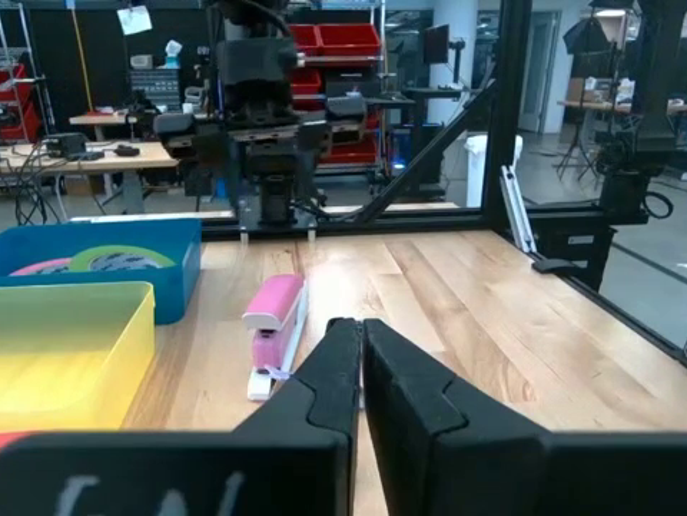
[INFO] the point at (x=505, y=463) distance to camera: 1.6 in
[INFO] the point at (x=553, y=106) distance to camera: 179.5 in
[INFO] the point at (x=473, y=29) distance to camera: 139.7 in
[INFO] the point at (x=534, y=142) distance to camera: 185.7 in
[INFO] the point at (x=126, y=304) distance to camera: 16.8 in
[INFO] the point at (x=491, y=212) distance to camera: 30.7 in
